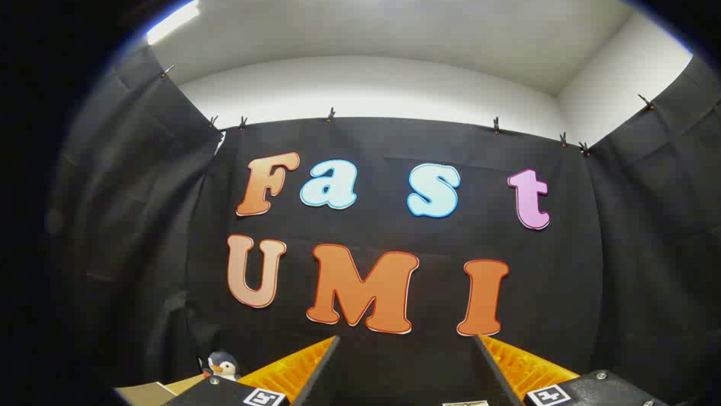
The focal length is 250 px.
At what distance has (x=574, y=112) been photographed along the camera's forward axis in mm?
1686

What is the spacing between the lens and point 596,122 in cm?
137.8

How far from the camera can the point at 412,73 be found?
78.78 inches

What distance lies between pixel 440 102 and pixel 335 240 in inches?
62.32

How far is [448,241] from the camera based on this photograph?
832mm

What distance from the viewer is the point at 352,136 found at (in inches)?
45.66

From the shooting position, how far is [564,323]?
1.930 feet

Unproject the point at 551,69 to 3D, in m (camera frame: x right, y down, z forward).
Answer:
(1.825, -1.764, 1.669)

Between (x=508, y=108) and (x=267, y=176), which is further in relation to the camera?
(x=508, y=108)

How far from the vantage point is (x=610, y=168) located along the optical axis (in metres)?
0.77

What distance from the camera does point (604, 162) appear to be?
0.81 m

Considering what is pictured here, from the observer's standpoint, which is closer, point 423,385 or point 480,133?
point 423,385

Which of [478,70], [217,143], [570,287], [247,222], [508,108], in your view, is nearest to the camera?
[570,287]

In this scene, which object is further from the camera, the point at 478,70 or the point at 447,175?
the point at 478,70

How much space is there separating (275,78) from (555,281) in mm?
2705

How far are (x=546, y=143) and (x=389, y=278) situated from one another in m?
1.12

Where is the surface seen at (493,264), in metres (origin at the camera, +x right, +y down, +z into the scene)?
(0.466, 0.242, 0.762)

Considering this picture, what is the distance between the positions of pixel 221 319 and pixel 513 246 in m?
1.28

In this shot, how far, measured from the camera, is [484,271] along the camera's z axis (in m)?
0.76

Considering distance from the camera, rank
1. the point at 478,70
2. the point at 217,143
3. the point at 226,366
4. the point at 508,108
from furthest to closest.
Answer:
the point at 478,70
the point at 508,108
the point at 217,143
the point at 226,366

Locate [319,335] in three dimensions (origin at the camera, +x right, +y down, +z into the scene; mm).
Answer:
(-169, 521, 754)

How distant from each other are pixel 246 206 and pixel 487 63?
8.452 ft

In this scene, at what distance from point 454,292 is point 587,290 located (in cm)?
59.5
